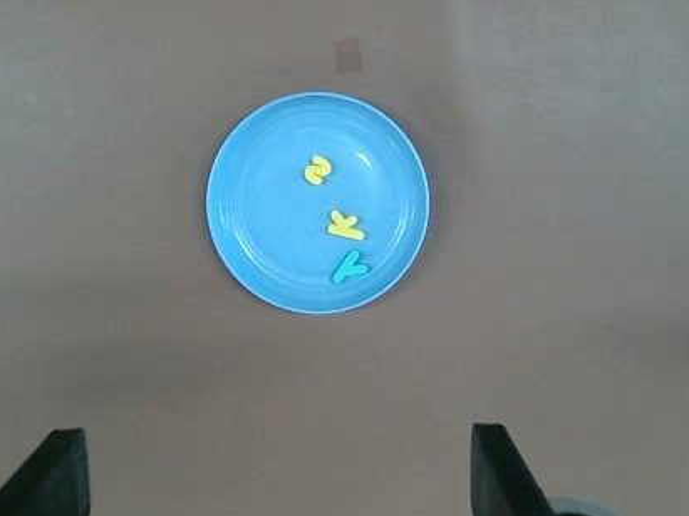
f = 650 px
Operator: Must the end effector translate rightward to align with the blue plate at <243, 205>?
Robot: No.
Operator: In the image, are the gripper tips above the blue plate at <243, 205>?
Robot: No.
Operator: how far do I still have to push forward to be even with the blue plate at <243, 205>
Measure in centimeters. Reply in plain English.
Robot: Along the tool axis, the blue plate at <243, 205> sits beyond the tool tip by 43.1 centimeters.
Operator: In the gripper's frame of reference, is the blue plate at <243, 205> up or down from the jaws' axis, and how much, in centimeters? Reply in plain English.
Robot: In the wrist camera image, the vertical offset of the blue plate at <243, 205> from the gripper's pointing line is 1.4 centimeters up.
